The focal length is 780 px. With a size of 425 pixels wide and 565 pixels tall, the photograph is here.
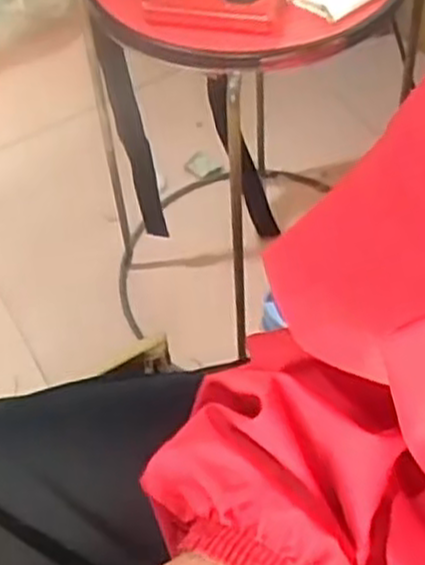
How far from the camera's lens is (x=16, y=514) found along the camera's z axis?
499 millimetres

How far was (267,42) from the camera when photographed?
1.921 feet

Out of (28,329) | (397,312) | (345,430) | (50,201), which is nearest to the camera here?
(397,312)

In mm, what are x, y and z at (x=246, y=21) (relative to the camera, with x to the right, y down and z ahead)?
(26, -202, 584)

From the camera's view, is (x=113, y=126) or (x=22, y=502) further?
(x=113, y=126)

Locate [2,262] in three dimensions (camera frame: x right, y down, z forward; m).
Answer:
(-0.295, -0.031, 1.115)

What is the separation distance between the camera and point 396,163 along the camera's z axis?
38.6 centimetres

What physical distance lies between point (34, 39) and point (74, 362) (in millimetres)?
606

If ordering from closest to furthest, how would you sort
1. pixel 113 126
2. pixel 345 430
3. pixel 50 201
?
1. pixel 345 430
2. pixel 113 126
3. pixel 50 201

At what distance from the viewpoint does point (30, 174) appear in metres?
1.216

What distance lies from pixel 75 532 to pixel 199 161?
0.758 metres

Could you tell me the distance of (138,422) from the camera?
53.5 cm

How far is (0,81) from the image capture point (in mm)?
1343

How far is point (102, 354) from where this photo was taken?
3.495ft

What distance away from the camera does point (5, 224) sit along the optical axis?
3.781 ft

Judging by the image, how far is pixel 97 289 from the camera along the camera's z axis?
110.1 centimetres

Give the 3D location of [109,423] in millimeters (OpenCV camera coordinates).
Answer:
(-68, 92, 533)

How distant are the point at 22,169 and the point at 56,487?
799mm

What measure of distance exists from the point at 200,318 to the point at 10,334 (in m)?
0.257

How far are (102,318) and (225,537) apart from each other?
73.4 centimetres

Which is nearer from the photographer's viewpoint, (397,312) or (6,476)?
(397,312)

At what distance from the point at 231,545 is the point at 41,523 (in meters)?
0.179

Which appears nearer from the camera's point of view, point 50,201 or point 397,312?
point 397,312
